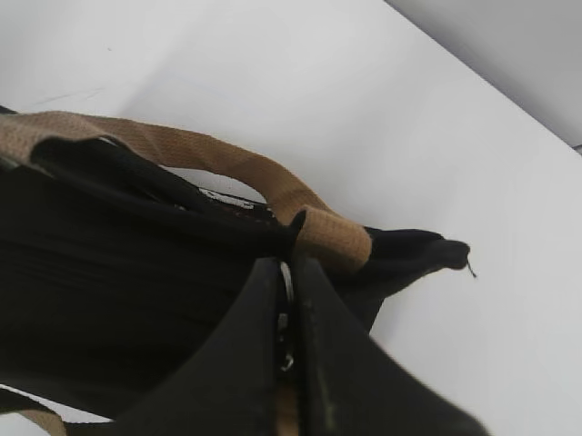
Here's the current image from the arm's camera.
Q: Estimate the distance from the camera to point (277, 310). Round it. Use a full sentence.
A: The picture puts point (277, 310) at a depth of 4 inches.
Q: Can you tell how far point (391, 71) is from the camera? Round it. Use a full sentence.
A: Point (391, 71) is at a depth of 14 inches.
Q: How far is point (399, 178) away from point (323, 285)? Round it. Use a full sentence.
A: distance from point (399, 178) to point (323, 285) is roughly 10 inches
Q: Is point (399, 178) farther from the camera than point (323, 285), or is it the other way around? Use a full sentence.
A: Between point (399, 178) and point (323, 285), the one lying at greater depth is point (399, 178).
Q: Estimate depth: point (510, 54). Round it. Use a full sentence.
A: Relative to the camera, point (510, 54) sits at a depth of 14 inches.
Q: what is distance of point (445, 332) to the camera
Round it. Use a full sentence.
A: Measured from the camera, point (445, 332) is 13 inches away.
